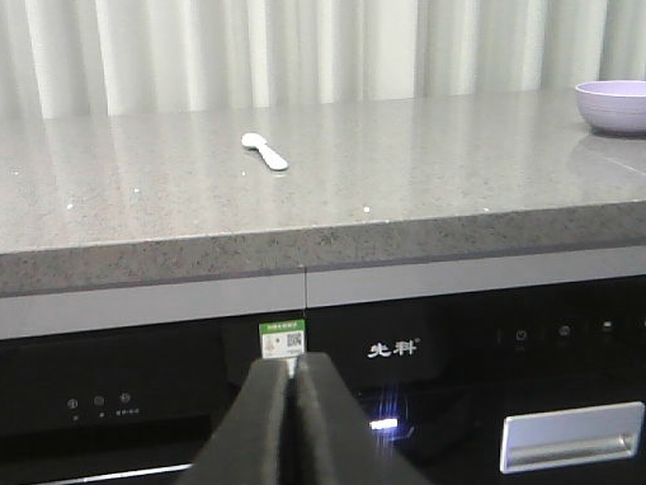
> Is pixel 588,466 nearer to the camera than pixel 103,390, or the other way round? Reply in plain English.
Pixel 103,390.
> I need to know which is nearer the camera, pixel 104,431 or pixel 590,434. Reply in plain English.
Looks like pixel 104,431.
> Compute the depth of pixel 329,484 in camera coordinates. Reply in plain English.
About 79mm.
